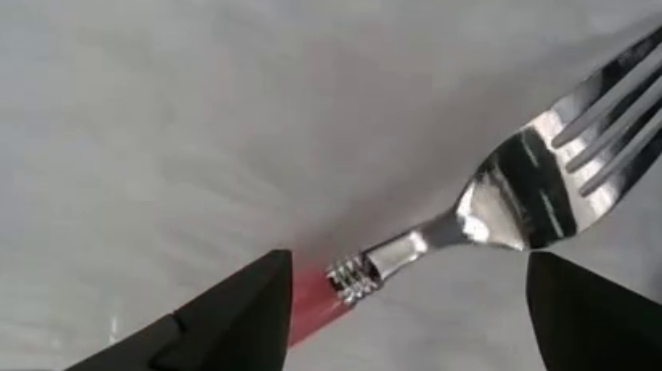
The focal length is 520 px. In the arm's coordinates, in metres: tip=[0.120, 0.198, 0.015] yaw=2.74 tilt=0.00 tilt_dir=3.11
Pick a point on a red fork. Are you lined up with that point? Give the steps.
Red fork: pixel (487, 216)
Going straight down, the gripper lands at: (410, 246)
Gap right in the picture ≈ 0.017 m
Gap up in the picture ≈ 0.008 m
Picture right, in the arm's axes = (cos(yaw), sin(yaw)) = (cos(2.74), sin(2.74)) = (-0.920, 0.391)
Picture up, in the arm's axes = (-sin(yaw), cos(yaw)) = (-0.391, -0.920)
Move = gap right * picture right + gap up * picture up = 0.017 * (-0.920, 0.391) + 0.008 * (-0.391, -0.920) = (-0.019, -0.001) m
New position = tip + move = (0.120, 0.198) + (-0.019, -0.001) = (0.101, 0.197) m
Length of the move = sqrt((-0.019)^2 + (-0.001)^2) = 0.019 m
Lined up (within 0.02 m)? 0.019 < 0.02, so yes
